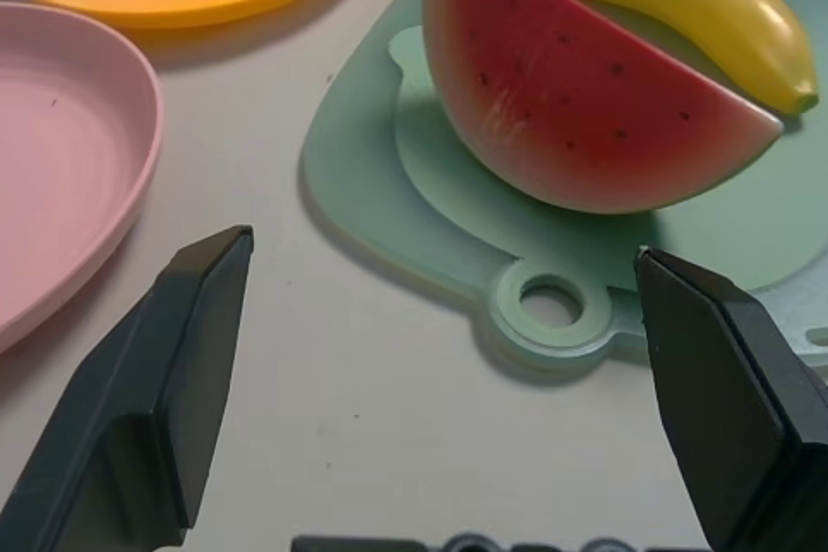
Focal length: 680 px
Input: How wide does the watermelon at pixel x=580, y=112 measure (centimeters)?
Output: Best guess: 6.2 centimeters.
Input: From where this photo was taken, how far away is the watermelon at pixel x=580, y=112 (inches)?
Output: 8.2 inches, roughly.
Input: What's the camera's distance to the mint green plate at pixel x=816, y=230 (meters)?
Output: Maybe 0.219 meters.
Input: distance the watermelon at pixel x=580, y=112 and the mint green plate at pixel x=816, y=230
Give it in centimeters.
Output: About 8.9 centimeters.
